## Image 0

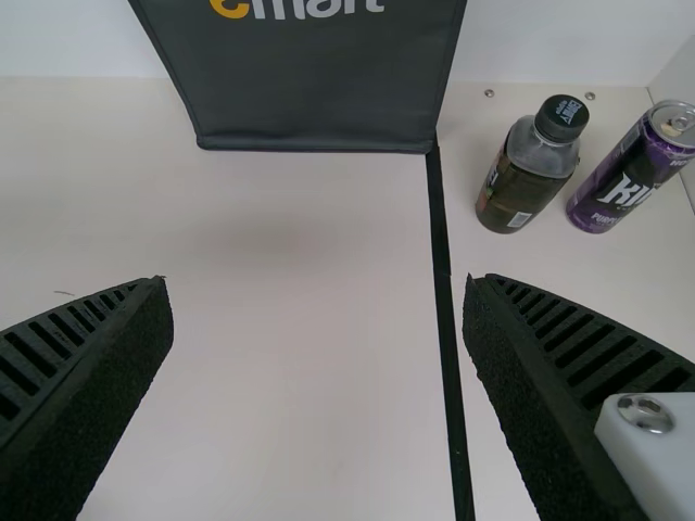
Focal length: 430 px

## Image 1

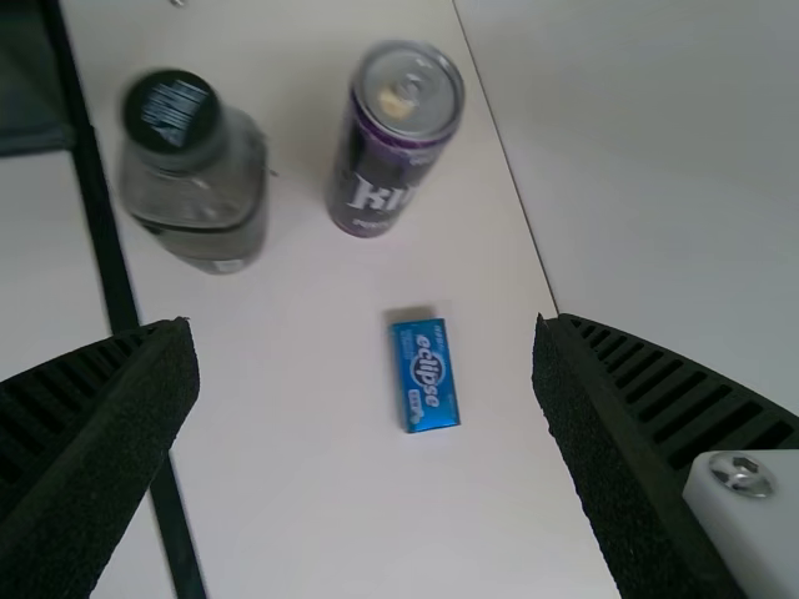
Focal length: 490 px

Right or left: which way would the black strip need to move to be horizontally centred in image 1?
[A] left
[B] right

[B] right

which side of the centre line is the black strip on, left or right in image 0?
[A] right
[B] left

[A] right

